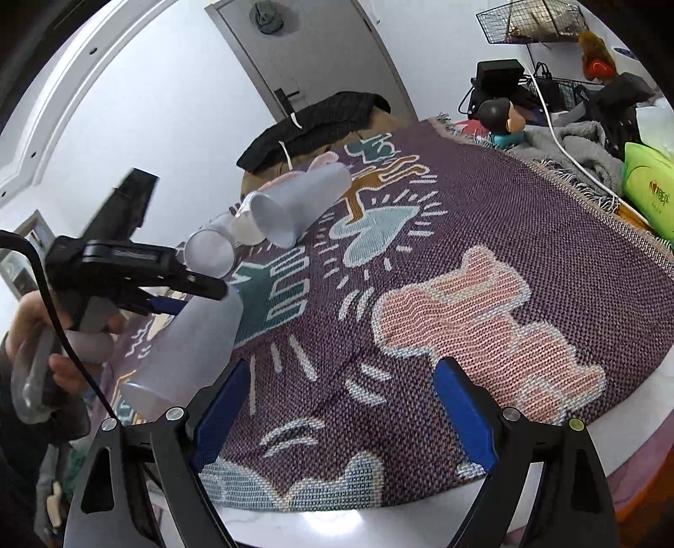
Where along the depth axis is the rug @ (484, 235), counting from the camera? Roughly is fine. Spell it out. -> Nineteen centimetres
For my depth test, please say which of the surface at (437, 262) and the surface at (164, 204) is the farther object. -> The surface at (164, 204)
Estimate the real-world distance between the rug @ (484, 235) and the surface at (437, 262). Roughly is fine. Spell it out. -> Five centimetres
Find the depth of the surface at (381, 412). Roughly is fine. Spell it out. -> Fourteen centimetres
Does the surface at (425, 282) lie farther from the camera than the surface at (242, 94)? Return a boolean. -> False
